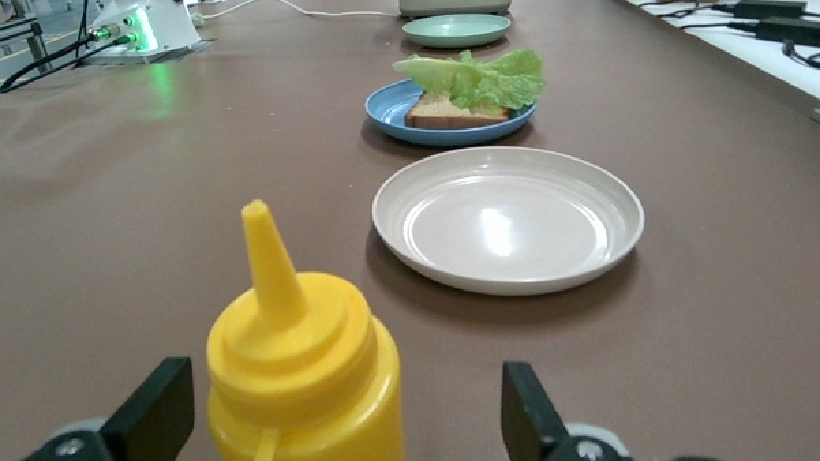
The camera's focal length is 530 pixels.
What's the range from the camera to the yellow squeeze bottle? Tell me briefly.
Depth: 4.1 inches.
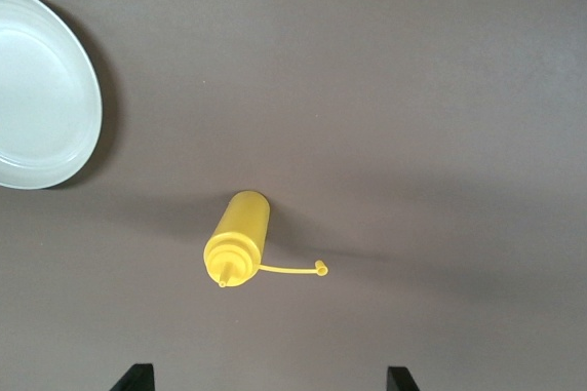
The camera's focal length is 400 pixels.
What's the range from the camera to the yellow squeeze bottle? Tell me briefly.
Depth: 12.5 inches.
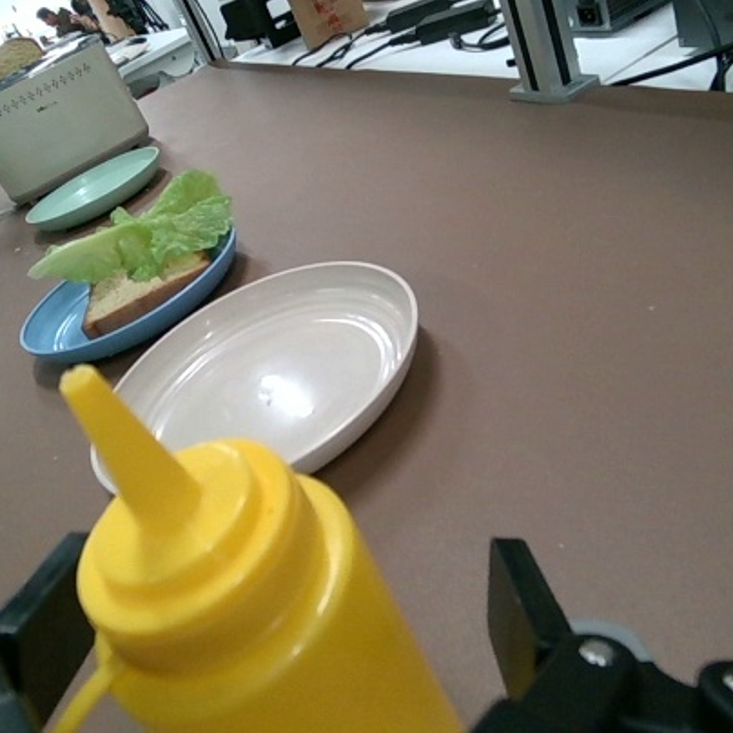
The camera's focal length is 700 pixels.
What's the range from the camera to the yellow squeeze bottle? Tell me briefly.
Depth: 4.2 inches.
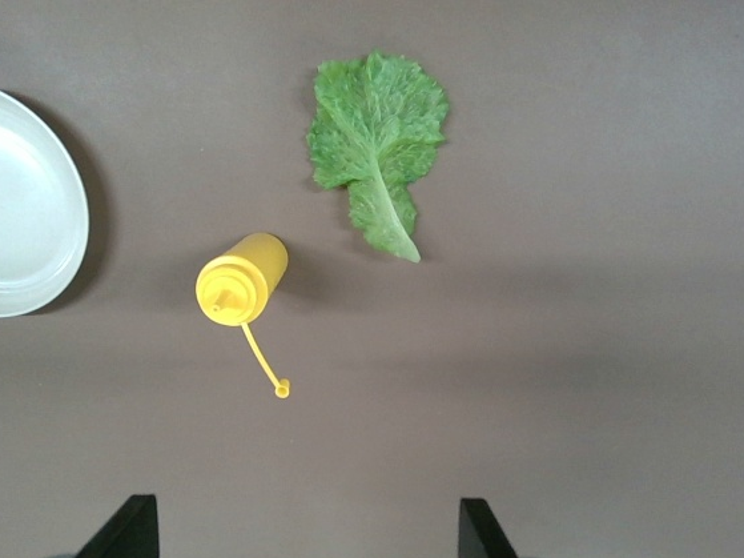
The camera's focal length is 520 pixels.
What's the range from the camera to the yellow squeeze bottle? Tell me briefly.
Depth: 12.9 inches.
